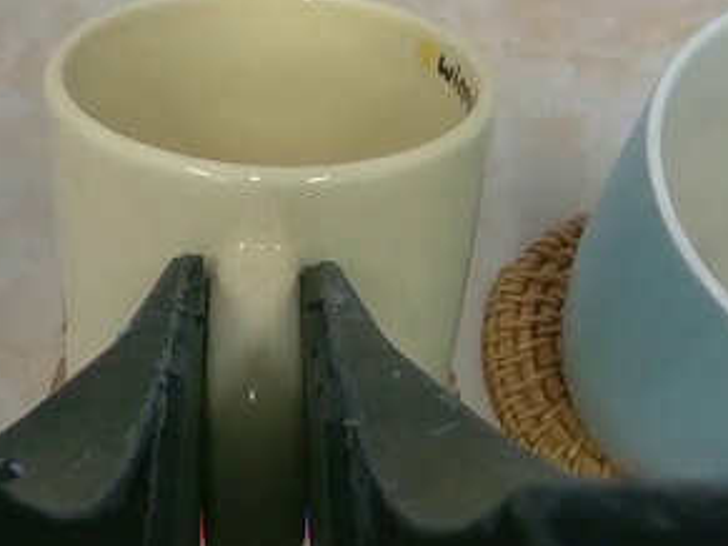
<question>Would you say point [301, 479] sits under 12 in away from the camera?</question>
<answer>Yes.</answer>
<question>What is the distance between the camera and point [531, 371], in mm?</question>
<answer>265 mm.</answer>
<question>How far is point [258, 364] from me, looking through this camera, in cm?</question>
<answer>13 cm.</answer>
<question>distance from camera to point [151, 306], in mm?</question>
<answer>120 mm.</answer>
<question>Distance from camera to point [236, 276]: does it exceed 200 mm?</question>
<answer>No.</answer>
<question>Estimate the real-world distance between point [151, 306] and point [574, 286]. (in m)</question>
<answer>0.13 m.</answer>
